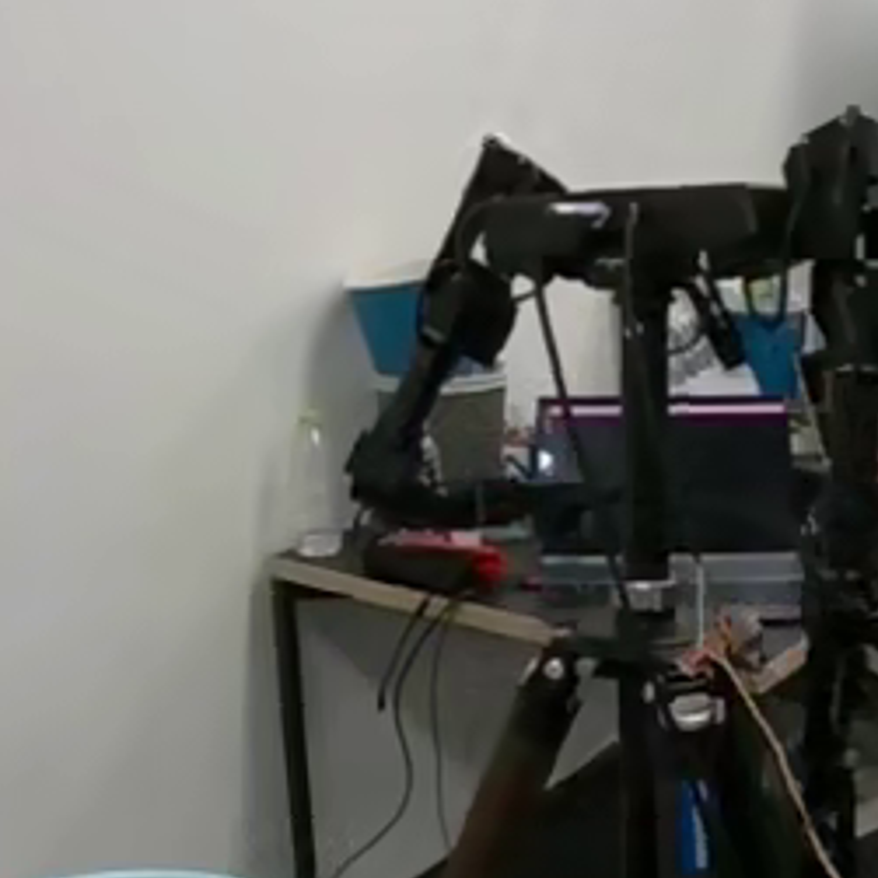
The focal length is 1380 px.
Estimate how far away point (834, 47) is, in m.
3.163
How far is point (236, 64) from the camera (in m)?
1.773
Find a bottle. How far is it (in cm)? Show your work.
Location: (316, 512)
Endpoints: (316, 414), (316, 557)
Span in pixels = 557 - 414 = 143 px
Real span ≈ 21.0 cm
Distance = focal length × real span / span in pixels = 1380 × 21.0 / 143 = 202.7 cm
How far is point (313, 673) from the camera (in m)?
2.100
